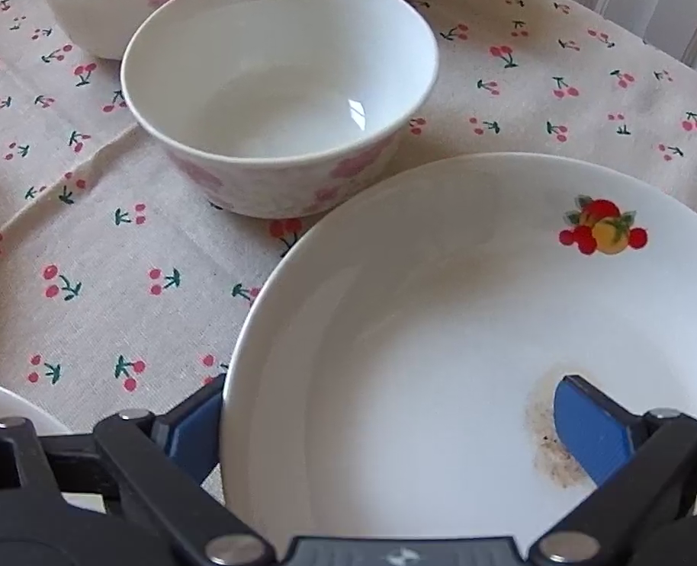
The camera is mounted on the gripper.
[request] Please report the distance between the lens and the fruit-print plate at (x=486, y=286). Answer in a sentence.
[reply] The fruit-print plate at (x=486, y=286) sits 18.0cm from the camera.
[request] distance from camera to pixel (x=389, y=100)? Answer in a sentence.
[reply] Relative to the camera, pixel (x=389, y=100) sits at a depth of 20.3cm.
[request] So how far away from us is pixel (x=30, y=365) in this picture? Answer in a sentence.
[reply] The image puts pixel (x=30, y=365) at a depth of 17.2cm.
